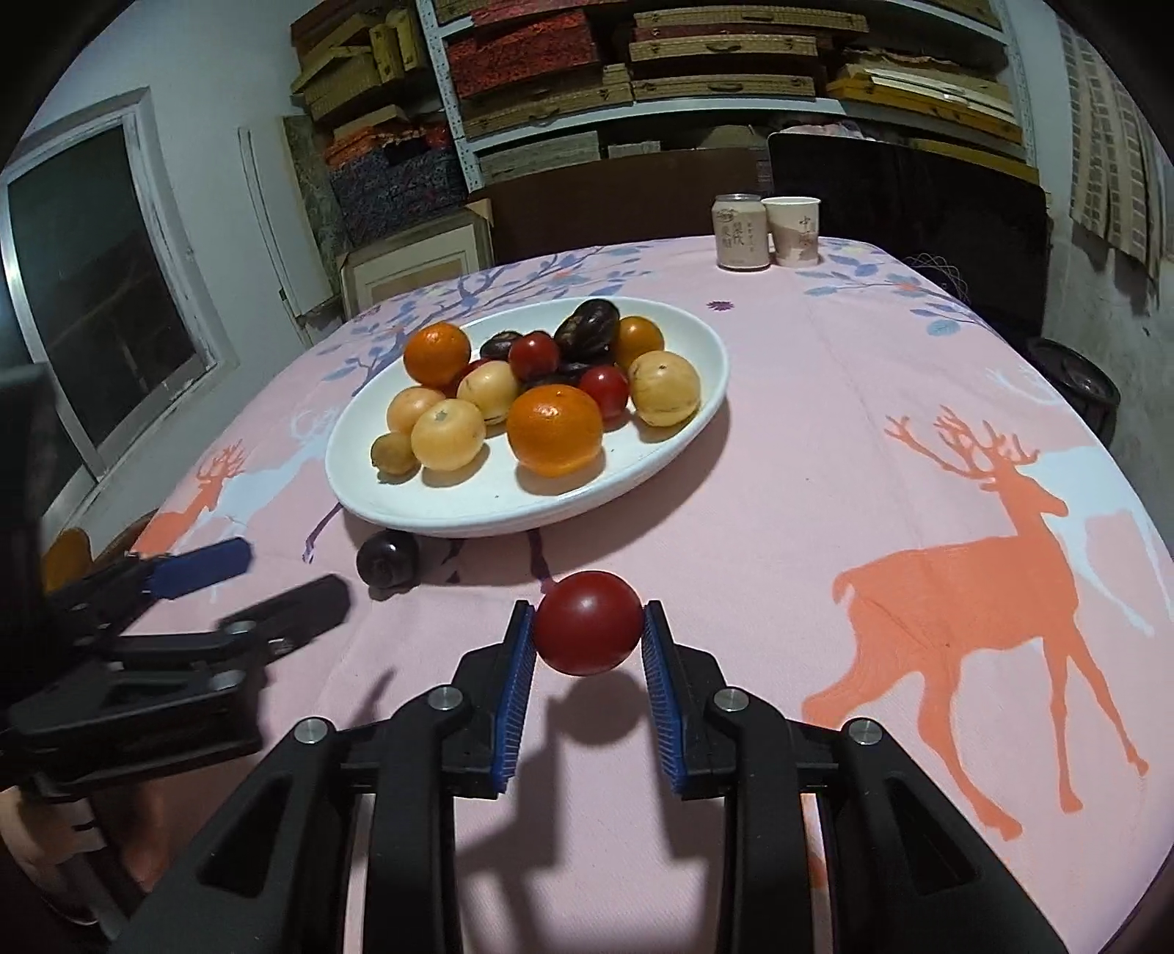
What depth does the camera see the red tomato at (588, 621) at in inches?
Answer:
4.3 inches
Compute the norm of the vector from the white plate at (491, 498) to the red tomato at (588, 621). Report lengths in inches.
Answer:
5.2 inches
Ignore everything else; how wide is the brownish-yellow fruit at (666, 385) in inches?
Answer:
1.4 inches
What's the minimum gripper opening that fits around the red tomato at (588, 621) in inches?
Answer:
1.2 inches
